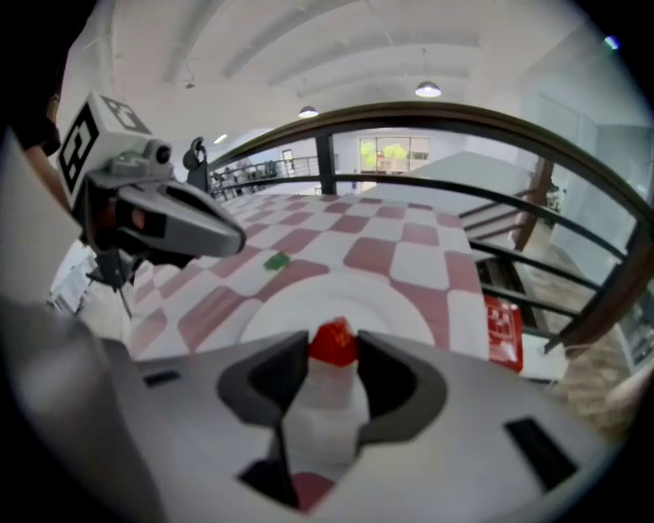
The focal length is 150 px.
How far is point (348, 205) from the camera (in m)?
0.439
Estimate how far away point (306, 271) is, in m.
0.225
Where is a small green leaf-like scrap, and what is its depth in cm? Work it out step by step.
Pixel: (277, 263)
Edges: (266, 269), (287, 255)
Span in the image = √((287 - 266)² + (269 - 255)²) = 25 px
Actual span ≈ 4.2 cm
Distance from the camera = focal length × actual span / span in the image = 150 × 4.2 / 25 = 25.2 cm
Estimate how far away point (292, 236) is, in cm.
31.4
